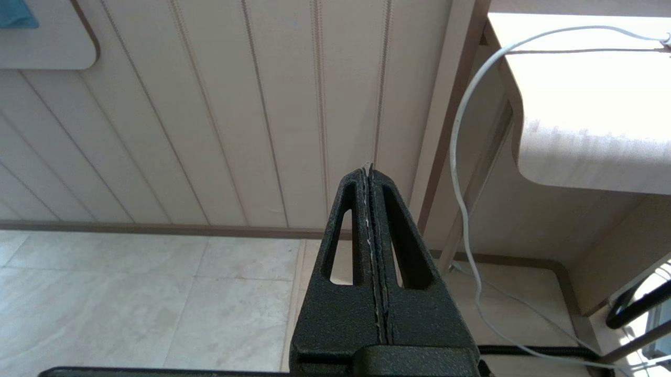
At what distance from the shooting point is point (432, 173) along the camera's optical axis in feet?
1.907

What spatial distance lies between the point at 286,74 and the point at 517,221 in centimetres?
67.0

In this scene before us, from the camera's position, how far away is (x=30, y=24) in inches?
23.10

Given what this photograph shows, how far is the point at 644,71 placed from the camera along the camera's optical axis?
0.310 meters

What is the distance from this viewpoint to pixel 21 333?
875 millimetres

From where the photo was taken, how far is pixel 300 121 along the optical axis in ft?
2.405

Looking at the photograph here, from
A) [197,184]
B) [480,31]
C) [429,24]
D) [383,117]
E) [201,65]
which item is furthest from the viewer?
[197,184]

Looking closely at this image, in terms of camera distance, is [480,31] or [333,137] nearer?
[480,31]

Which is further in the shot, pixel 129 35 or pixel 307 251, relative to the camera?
pixel 307 251

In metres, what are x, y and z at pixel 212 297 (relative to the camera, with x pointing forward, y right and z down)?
(0.908, -0.331, 0.280)

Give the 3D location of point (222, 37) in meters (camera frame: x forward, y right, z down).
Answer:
(0.607, -0.205, -0.274)

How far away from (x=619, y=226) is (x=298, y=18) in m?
0.860

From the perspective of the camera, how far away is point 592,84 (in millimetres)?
301

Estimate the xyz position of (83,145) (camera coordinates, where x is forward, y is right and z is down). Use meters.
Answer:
(0.801, -0.598, -0.111)

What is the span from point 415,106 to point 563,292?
67.8 centimetres

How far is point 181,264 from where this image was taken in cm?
96.9

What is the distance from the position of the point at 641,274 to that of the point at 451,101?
659 mm

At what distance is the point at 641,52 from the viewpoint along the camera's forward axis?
329 mm

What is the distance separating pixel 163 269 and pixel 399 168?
707mm

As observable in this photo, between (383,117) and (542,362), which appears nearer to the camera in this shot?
(383,117)

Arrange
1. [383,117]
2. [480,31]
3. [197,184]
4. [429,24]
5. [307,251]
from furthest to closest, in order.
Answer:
[307,251] > [197,184] > [383,117] > [429,24] > [480,31]

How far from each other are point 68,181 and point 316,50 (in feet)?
2.497

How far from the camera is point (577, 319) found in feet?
2.869
